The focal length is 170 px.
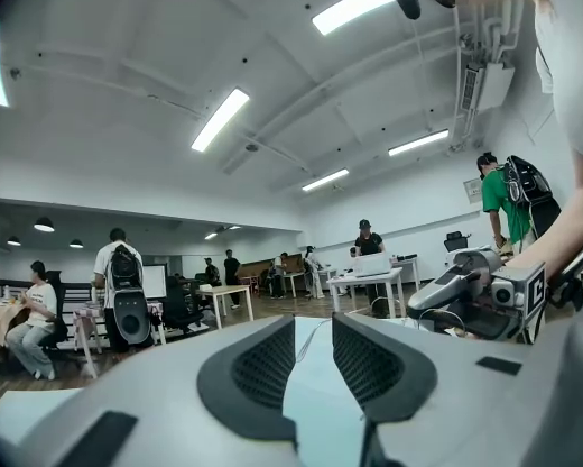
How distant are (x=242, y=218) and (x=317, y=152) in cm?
233.2

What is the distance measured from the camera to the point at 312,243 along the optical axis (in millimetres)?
5445

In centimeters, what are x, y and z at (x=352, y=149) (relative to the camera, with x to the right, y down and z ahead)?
(137.8, -194.5, 350.8)

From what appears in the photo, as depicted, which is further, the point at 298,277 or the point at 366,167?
the point at 298,277

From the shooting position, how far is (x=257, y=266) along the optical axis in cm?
611.5

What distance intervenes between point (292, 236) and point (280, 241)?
1.626 ft

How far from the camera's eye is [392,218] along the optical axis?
3.962 metres

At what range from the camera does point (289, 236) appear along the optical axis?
5.684 meters

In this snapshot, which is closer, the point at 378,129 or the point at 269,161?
the point at 378,129

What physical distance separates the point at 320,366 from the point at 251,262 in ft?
20.076

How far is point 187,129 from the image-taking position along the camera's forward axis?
256.8 centimetres

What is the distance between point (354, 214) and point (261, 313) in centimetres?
355.7

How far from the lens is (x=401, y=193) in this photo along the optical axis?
3821 millimetres

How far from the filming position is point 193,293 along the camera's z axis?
2.705 m

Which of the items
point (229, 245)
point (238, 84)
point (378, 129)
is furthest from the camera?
point (229, 245)

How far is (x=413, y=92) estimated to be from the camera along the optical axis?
1.949 metres

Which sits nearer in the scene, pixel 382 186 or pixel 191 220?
pixel 191 220

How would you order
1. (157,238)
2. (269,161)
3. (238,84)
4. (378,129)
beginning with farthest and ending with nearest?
(157,238) → (269,161) → (378,129) → (238,84)

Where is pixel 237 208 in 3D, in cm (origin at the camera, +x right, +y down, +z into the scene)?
(-127.1, -58.5, 388.7)

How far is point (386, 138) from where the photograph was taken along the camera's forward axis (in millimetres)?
3125

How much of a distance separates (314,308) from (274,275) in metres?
1.874

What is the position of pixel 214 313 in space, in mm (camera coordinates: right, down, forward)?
(-1903, 1944, 3804)

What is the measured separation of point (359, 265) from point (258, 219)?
2.982m
